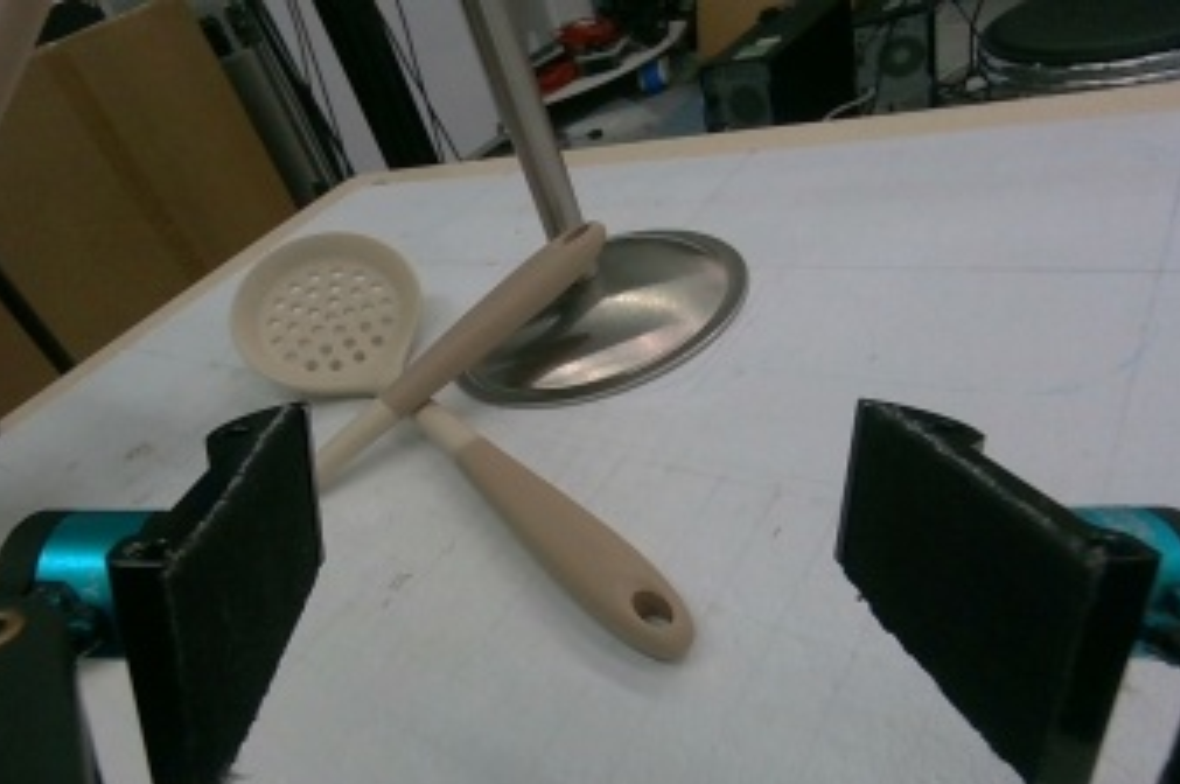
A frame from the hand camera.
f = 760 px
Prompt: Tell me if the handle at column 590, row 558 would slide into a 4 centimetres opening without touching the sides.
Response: yes

